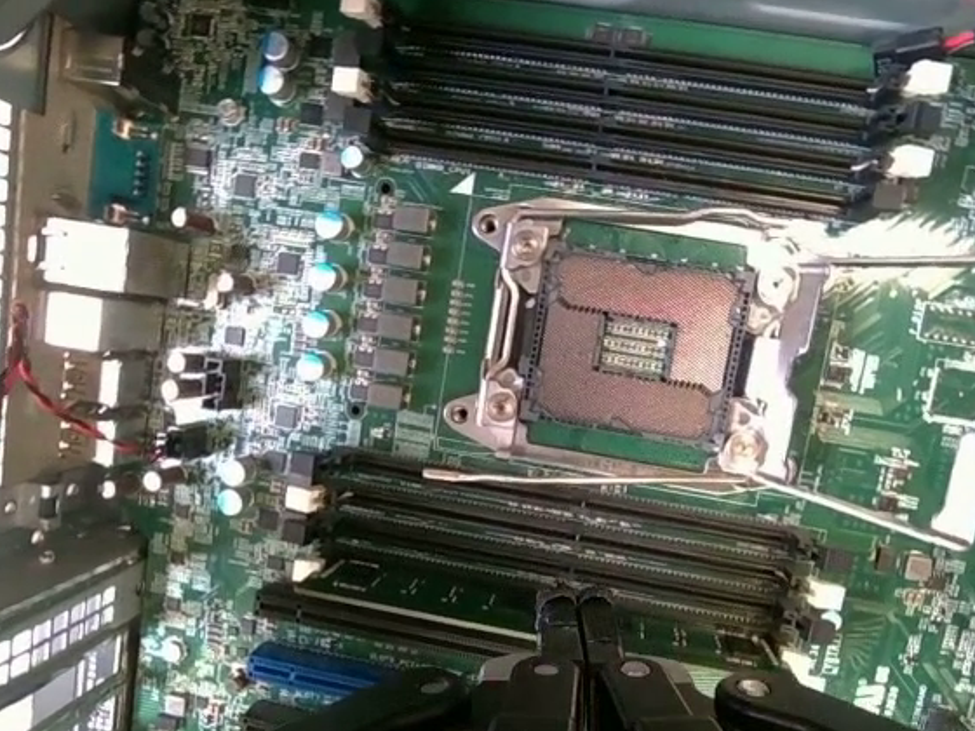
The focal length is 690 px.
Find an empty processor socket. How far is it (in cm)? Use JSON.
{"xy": [641, 348], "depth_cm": 19.7}
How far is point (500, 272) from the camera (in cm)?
19.6
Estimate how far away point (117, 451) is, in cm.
20.3
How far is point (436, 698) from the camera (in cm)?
9.8
